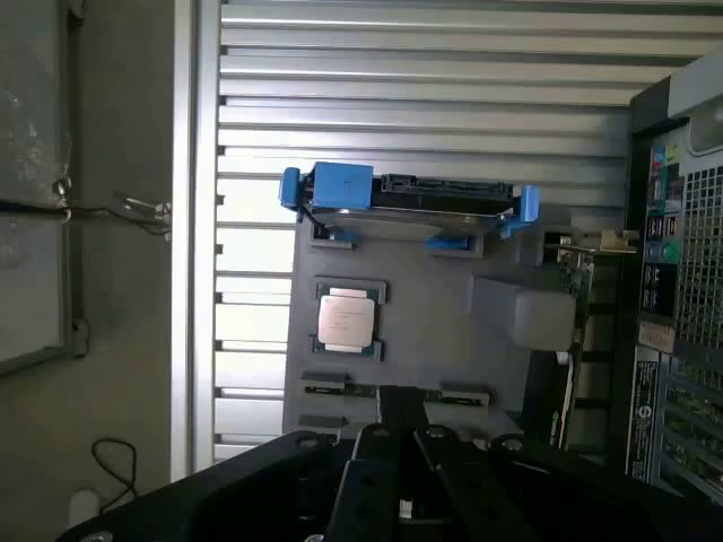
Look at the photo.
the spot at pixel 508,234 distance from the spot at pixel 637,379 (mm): 208
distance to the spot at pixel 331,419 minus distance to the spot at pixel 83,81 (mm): -827
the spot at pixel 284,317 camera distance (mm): 369
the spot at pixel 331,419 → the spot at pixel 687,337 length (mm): 259
